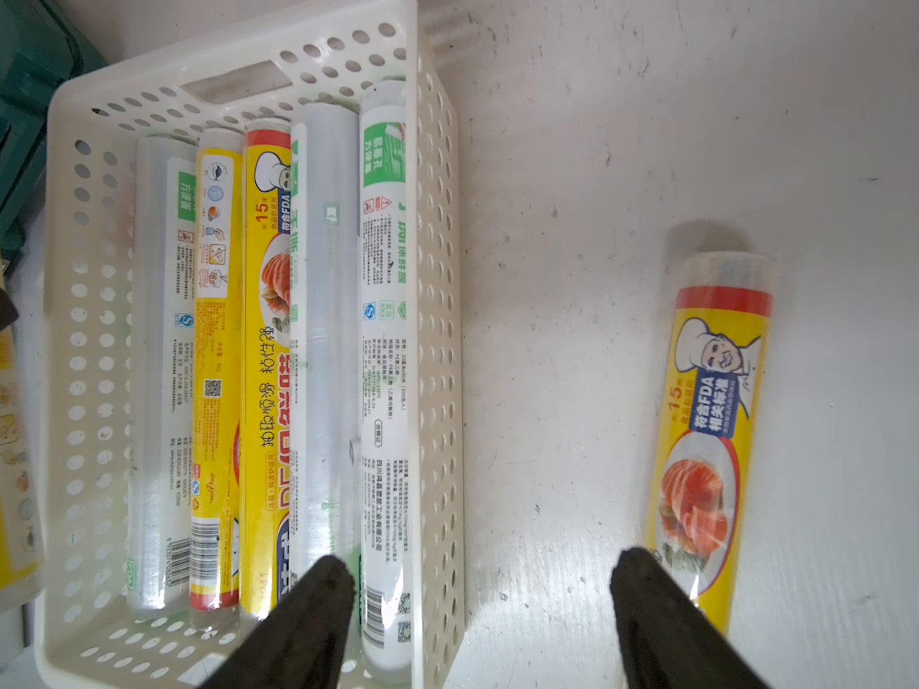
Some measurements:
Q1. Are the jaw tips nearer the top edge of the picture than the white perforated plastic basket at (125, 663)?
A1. yes

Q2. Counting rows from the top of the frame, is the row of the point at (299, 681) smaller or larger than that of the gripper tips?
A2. larger

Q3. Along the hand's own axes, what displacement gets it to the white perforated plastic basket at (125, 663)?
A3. 8.2in left, 7.0in down, 2.9in forward

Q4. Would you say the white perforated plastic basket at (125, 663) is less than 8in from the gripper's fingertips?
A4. no

